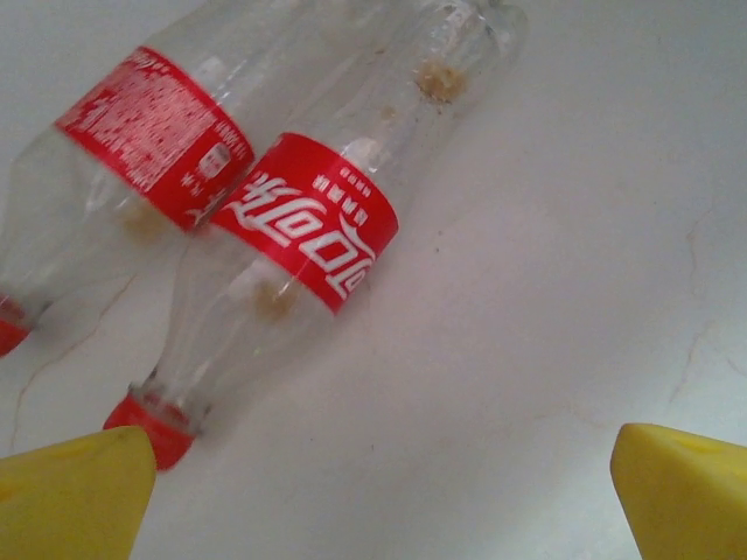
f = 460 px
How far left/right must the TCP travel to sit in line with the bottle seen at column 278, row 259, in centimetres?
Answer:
left 3.4 centimetres
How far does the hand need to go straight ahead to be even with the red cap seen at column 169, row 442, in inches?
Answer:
about 1.9 inches
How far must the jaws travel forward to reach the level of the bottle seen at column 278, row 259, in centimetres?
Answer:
about 7.0 centimetres
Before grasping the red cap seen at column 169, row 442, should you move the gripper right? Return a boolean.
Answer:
false
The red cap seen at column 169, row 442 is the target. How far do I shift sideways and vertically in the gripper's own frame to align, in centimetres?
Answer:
left 7.3 centimetres / down 4.8 centimetres
